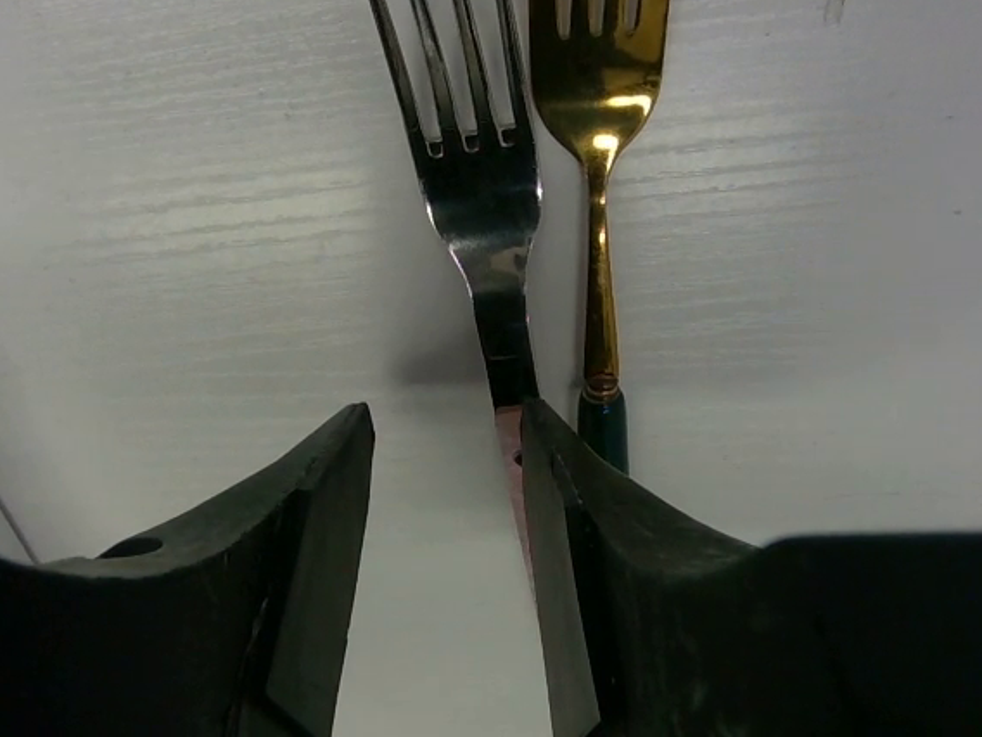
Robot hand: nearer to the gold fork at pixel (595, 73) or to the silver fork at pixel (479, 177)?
silver fork
